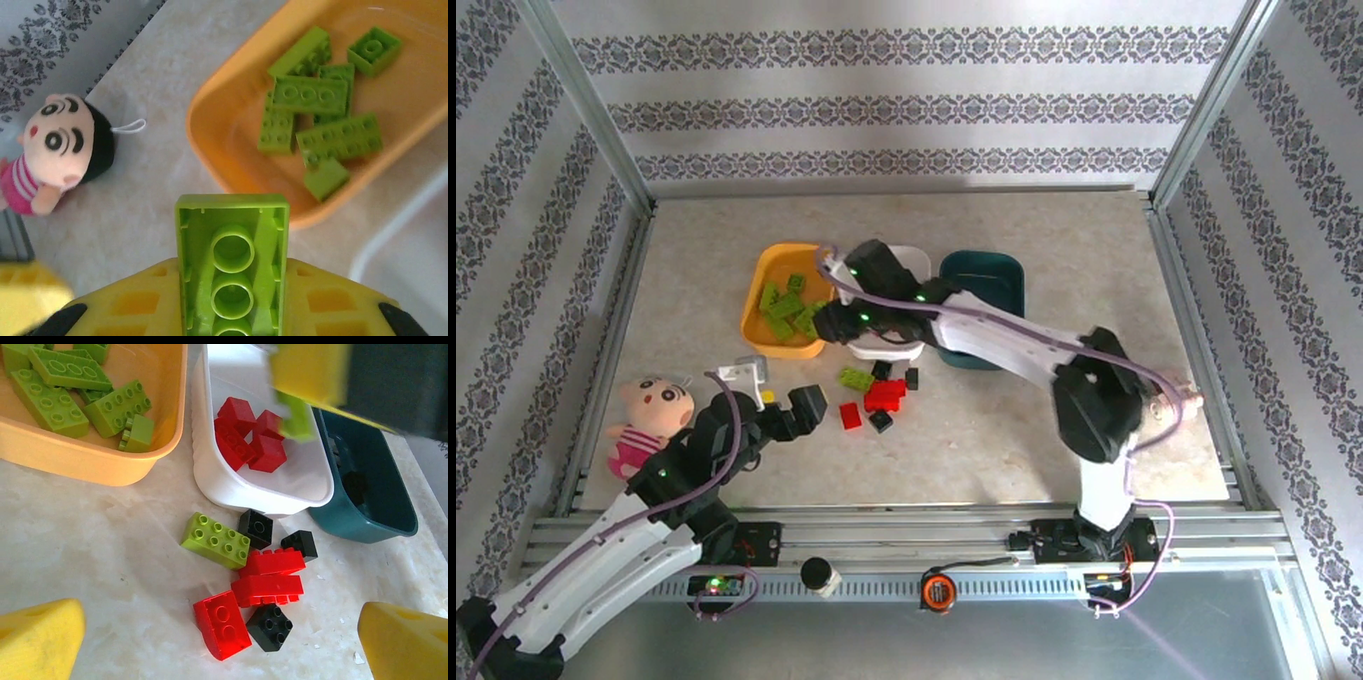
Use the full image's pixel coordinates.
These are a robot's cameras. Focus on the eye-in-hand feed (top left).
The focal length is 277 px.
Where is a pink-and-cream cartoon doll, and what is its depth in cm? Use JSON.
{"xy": [59, 150], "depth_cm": 30.3}
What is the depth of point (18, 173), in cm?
34.7
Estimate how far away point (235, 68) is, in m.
0.262
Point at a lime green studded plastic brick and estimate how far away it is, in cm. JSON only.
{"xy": [231, 245], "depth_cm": 8.2}
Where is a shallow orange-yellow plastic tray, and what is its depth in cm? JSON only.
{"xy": [231, 168], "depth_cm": 26.7}
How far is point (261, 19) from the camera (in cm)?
34.3
